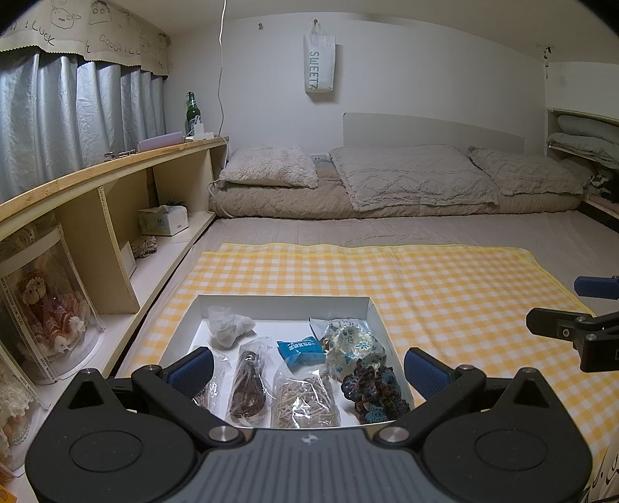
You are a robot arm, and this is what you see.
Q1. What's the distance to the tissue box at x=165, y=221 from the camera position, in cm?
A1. around 81.9 cm

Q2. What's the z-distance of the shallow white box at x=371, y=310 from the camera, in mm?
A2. around 493 mm

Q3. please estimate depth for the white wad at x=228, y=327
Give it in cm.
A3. around 43.5 cm

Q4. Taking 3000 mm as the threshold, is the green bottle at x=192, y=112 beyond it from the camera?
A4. no

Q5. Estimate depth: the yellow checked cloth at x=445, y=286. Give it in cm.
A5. around 62.0 cm

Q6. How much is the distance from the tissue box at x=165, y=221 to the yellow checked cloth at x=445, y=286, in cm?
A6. around 82.6 cm

